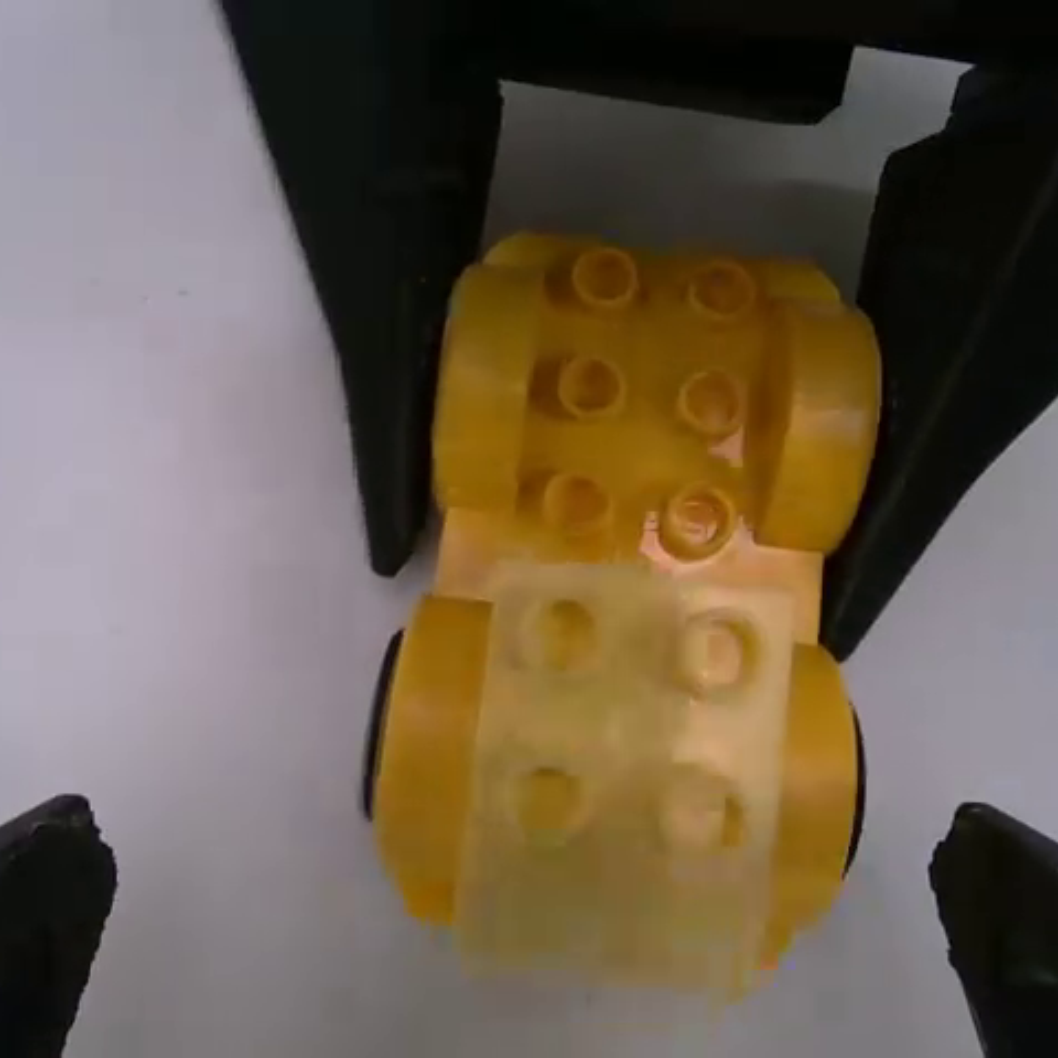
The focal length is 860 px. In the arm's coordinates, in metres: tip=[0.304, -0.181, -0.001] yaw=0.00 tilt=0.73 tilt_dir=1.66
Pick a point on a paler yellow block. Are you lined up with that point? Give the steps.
Paler yellow block: pixel (627, 763)
Where the gripper would land if it went straight down: (520, 849)
Error right in the picture: about 0.013 m
Error up in the picture: about 0.009 m
Picture right, in the arm's axes = (cos(yaw), sin(yaw)) = (cos(0.00), sin(0.00)) = (1.000, 0.000)
Picture up, in the arm's axes = (-sin(yaw), cos(yaw)) = (0.000, 1.000)
Move = error right * picture right + error up * picture up = 0.013 * (1.000, 0.000) + 0.009 * (0.000, 1.000) = (0.013, 0.009) m
Goal = tip + move = (0.304, -0.181) + (0.013, 0.009) = (0.317, -0.172) m
Length of the move = sqrt(0.013^2 + 0.009^2) = 0.016 m
Lined up (within 0.02 m)? 0.016 < 0.02, so yes
